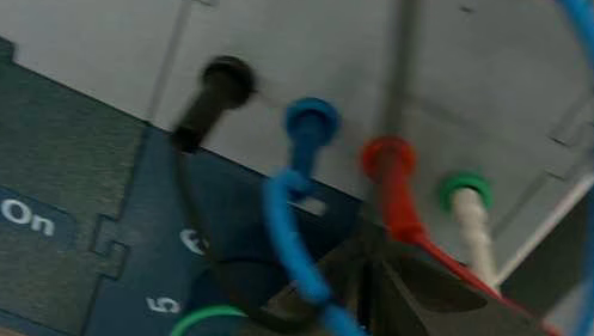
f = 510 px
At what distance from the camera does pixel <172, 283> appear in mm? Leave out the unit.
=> 169
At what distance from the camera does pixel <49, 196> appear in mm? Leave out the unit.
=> 158
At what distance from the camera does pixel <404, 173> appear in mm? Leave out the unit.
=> 133
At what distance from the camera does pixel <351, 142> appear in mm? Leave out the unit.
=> 133
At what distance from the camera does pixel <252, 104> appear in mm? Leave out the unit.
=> 132
